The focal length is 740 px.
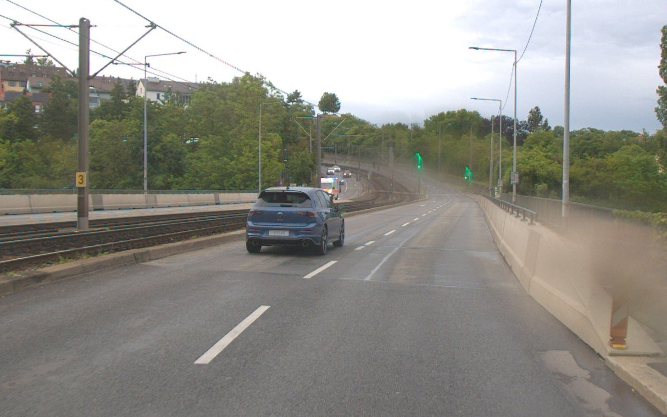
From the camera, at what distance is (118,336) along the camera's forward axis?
738 centimetres

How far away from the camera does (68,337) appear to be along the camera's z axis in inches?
285

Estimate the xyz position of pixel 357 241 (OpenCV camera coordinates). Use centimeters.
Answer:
(66, 86, 2026)

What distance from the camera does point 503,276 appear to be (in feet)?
42.8

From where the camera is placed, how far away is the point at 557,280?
31.7ft

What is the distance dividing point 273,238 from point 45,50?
10.6 m

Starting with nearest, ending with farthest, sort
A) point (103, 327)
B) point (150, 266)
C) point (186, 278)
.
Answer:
point (103, 327), point (186, 278), point (150, 266)

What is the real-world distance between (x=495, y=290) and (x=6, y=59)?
16.3m

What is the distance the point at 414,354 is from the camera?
268 inches

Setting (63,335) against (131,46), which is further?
(131,46)

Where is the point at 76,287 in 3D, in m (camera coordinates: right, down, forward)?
(-3.54, 1.04, 10.43)

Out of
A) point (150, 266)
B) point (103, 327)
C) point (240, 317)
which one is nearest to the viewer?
point (103, 327)

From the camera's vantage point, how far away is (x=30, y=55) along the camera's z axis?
21.5 meters

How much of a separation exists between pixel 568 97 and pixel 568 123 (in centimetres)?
76

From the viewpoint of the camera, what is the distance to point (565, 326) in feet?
27.6

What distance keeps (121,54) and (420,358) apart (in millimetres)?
16878

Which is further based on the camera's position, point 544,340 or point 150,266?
point 150,266

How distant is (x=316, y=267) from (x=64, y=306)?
5.54 m

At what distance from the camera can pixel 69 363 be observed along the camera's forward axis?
6249mm

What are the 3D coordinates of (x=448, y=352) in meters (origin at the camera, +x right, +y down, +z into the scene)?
(1.09, 1.29, 7.00)

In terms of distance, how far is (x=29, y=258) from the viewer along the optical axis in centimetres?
1368

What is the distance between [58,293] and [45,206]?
31100 millimetres

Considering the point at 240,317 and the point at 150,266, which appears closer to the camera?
the point at 240,317
